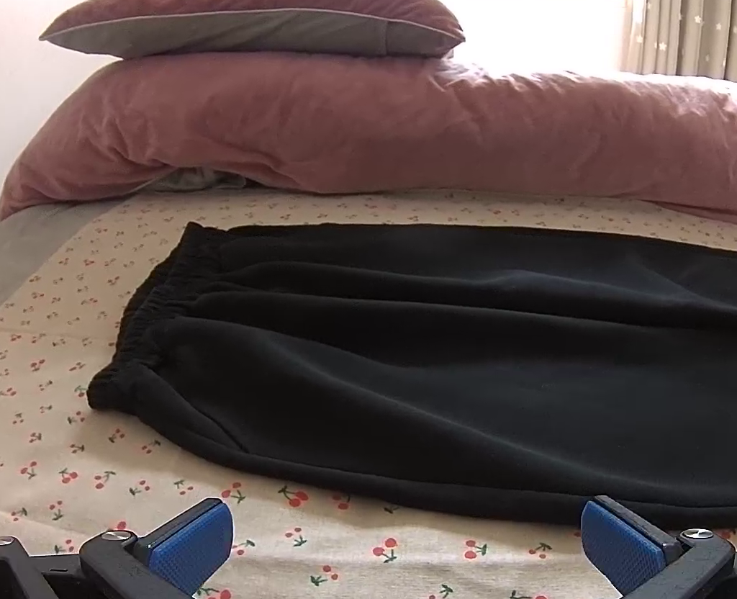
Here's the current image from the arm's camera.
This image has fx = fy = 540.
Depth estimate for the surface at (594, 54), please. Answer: 2205 mm from the camera.
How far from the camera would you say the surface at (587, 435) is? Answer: Roughly 302 mm.
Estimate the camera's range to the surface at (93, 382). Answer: 341 mm or so.
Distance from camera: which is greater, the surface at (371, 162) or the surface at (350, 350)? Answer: The surface at (371, 162), it's more distant.
